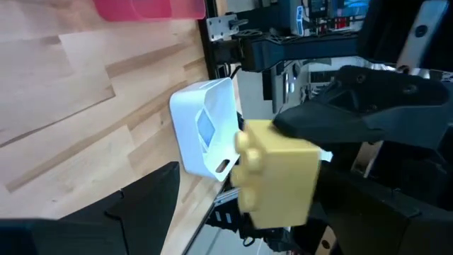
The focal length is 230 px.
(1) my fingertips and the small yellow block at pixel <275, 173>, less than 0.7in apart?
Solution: no
